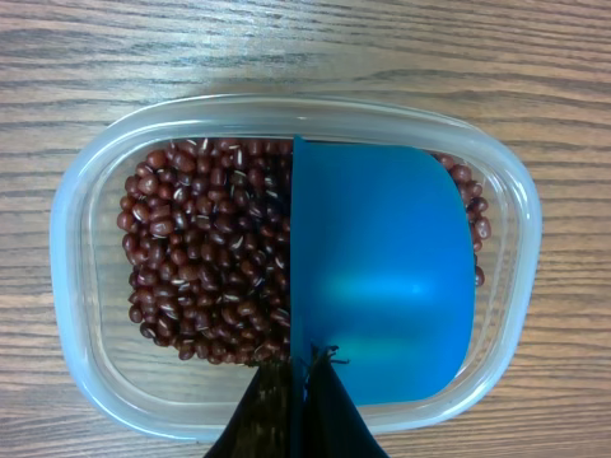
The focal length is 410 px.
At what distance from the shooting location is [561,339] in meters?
0.251

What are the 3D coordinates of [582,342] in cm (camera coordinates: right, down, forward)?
(17.2, 7.1, 25.4)

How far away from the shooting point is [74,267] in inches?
4.92

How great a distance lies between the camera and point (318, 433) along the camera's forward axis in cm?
6.5

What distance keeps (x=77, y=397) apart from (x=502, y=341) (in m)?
0.211

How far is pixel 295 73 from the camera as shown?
0.598ft

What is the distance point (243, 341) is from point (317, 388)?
89mm

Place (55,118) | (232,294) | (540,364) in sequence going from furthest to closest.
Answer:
(540,364) → (55,118) → (232,294)

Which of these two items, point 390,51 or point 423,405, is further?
point 390,51

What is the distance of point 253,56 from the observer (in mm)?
178

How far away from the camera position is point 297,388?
0.077 metres

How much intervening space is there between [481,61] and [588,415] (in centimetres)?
24.6

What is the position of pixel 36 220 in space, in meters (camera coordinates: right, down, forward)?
(-0.123, -0.004, 0.188)

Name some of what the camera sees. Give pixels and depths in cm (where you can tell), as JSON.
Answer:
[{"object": "tub", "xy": [75, 255], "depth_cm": 12.4}, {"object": "scoop", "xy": [381, 274]}, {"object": "dark red beans", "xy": [203, 255]}]

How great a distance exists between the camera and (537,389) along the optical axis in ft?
0.859

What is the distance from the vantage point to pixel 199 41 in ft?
0.569

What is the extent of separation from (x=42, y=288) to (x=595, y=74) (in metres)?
0.289

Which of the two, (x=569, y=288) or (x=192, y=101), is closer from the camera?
(x=192, y=101)
